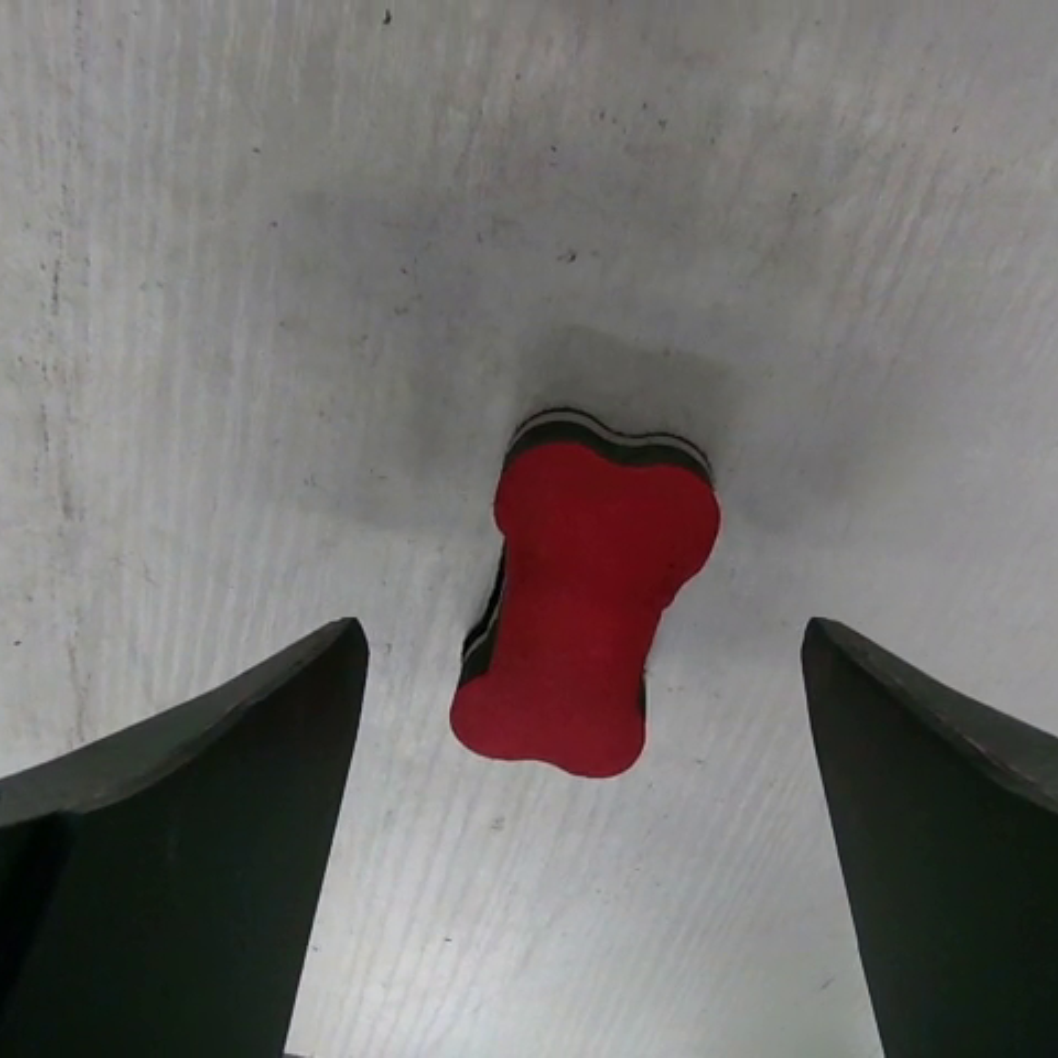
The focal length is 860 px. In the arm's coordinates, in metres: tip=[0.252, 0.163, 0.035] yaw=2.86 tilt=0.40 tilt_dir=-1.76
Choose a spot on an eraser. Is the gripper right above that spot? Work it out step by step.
Eraser: pixel (583, 596)
Going straight down, the gripper lands at: (583, 613)
Error right in the image ≈ 0.000 m
Error up in the image ≈ 0.004 m
Image right, in the arm's axes = (cos(yaw), sin(yaw)) = (cos(2.86), sin(2.86)) = (-0.961, 0.278)
Image up, in the arm's axes = (-sin(yaw), cos(yaw)) = (-0.278, -0.961)
Move = error right × image right + error up × image up = 0.000 × (-0.961, 0.278) + 0.004 × (-0.278, -0.961) = (-0.001, -0.004) m
New position = tip + move = (0.252, 0.163) + (-0.001, -0.004) = (0.251, 0.159) m
Distance to move = √((-0.001)² + (-0.004)²) = 0.004 m
Lined up (within 0.02 m)? 0.004 < 0.02, so yes
